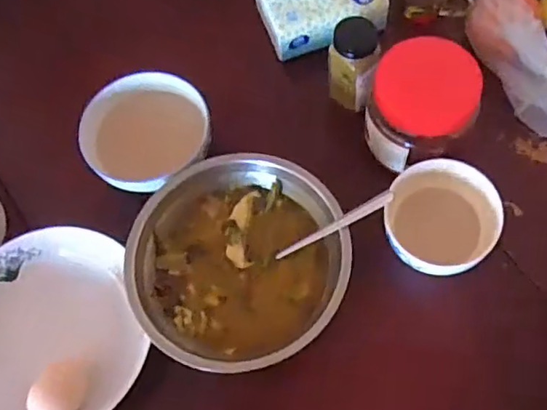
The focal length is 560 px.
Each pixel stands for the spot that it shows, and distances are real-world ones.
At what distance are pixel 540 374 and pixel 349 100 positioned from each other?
0.34 m

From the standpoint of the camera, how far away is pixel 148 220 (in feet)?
1.74

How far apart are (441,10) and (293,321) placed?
394mm

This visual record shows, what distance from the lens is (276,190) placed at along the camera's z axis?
546 millimetres

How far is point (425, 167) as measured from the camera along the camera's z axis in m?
0.52

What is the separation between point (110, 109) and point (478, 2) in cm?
40.6

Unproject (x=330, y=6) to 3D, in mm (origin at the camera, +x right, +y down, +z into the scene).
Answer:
(65, -216, 605)

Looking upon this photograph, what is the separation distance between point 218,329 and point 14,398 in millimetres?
190

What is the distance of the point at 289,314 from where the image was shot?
0.51 metres

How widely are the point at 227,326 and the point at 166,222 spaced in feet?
0.38

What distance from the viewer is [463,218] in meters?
0.53

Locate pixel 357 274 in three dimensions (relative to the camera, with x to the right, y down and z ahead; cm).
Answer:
(8.9, 7.2, 57.0)

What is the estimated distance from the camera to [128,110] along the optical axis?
1.949 feet

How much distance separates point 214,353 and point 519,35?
426 mm

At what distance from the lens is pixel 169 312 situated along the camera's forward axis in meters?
0.52

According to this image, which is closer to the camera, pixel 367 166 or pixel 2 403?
pixel 2 403

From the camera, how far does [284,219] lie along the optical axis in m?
0.55

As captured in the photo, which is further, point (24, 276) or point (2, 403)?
point (24, 276)

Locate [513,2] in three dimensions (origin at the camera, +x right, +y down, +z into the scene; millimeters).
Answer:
(249, -208, 549)

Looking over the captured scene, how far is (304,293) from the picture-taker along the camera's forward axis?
0.52 meters
